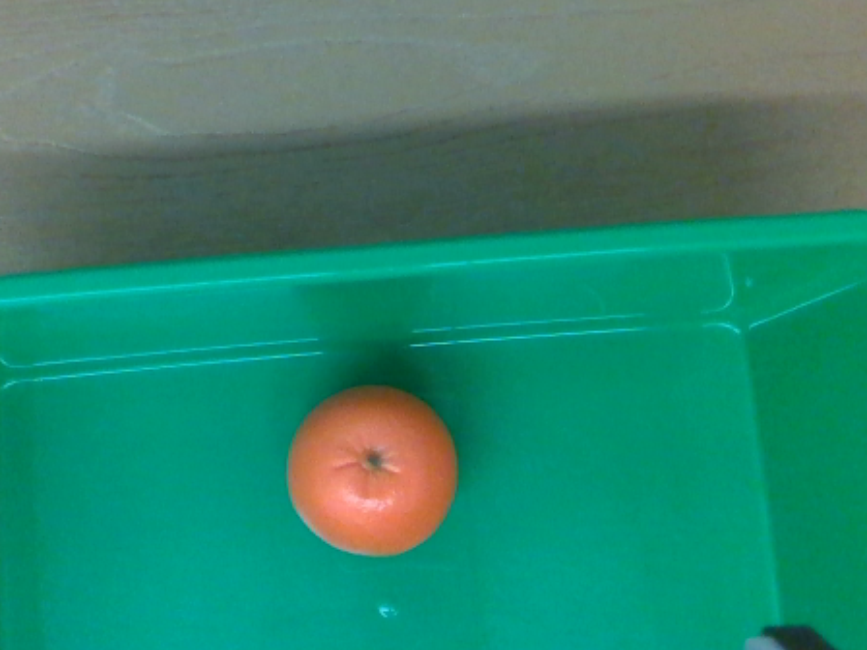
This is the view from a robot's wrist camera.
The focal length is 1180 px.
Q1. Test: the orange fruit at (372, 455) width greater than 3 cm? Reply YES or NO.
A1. YES

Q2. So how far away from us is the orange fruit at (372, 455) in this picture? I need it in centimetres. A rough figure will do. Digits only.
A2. 47

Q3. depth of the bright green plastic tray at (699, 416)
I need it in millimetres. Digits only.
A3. 539

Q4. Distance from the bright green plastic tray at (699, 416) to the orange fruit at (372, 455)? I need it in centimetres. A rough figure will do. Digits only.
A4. 16

